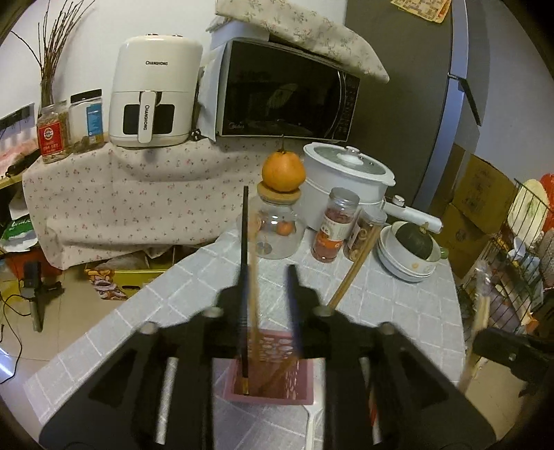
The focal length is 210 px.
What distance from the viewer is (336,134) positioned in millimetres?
638

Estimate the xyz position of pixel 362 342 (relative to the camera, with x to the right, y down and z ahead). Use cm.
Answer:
(3.6, 4.7, 6.5)

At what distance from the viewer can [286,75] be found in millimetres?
447

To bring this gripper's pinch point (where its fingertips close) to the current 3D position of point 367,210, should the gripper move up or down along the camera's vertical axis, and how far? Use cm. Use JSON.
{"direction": "up", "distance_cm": 5.1}

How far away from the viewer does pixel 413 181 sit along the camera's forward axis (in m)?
0.636

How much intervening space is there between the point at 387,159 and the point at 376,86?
0.309 meters

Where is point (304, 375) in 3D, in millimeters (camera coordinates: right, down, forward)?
(35, 149, 159)

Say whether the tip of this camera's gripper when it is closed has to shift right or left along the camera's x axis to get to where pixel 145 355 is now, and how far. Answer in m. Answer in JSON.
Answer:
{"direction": "left", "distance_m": 0.041}

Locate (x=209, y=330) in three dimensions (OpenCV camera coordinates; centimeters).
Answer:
(-2.2, 4.3, 7.1)

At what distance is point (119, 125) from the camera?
0.385 metres

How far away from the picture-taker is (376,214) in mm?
393

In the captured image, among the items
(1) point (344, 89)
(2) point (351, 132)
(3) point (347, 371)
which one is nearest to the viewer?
(3) point (347, 371)

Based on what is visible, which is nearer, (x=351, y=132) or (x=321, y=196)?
(x=321, y=196)

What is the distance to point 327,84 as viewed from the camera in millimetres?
510

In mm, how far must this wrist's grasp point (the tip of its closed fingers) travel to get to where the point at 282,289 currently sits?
241

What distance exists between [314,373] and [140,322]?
0.261 meters

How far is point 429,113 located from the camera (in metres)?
0.510

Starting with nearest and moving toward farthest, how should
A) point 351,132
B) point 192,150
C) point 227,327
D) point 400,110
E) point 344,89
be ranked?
point 227,327 → point 192,150 → point 344,89 → point 400,110 → point 351,132

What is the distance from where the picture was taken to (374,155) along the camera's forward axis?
76.0 centimetres

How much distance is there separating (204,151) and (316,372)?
1.729 feet

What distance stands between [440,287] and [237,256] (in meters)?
0.506

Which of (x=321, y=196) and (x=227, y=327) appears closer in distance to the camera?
(x=227, y=327)

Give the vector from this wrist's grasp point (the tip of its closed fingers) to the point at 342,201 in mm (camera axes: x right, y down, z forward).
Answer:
(132, -65, 226)

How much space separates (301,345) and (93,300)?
721 mm

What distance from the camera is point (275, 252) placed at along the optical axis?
1.402 ft

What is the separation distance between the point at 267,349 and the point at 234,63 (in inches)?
20.47
